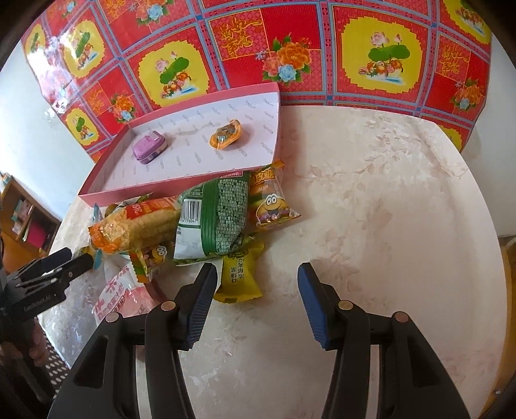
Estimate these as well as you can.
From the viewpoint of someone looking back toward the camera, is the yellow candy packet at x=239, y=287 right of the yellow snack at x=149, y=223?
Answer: no
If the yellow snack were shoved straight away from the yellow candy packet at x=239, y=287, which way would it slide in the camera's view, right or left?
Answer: left
